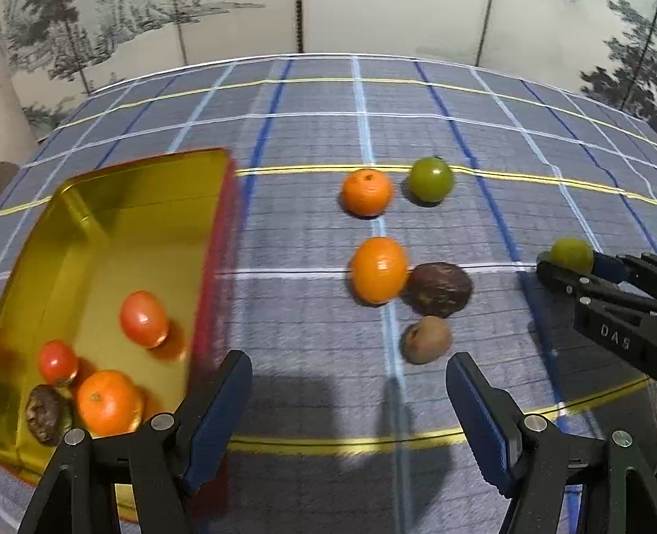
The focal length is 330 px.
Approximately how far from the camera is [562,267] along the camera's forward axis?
0.588ft

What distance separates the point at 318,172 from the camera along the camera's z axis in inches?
10.96

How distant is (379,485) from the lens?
138 mm

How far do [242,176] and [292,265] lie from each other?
0.11 metres

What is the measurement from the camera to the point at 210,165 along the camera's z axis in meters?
0.23

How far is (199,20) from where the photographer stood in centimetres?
77.4

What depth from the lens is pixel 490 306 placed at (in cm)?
19.6

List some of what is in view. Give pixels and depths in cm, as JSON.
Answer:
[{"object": "tin", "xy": [95, 206], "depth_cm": 24.7}]

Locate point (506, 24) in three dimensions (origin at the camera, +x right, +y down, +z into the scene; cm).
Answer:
(46.7, -65.7, 60.7)

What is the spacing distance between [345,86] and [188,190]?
264 millimetres

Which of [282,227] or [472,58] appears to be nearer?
[282,227]

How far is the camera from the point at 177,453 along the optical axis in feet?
0.21

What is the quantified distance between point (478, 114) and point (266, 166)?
0.28m

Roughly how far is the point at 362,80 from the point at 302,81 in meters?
0.08

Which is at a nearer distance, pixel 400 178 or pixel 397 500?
pixel 397 500

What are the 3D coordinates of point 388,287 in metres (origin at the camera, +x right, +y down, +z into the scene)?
(0.033, 0.012, 0.182)

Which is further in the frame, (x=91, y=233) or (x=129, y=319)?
(x=91, y=233)

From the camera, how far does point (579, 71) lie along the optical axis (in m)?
0.61
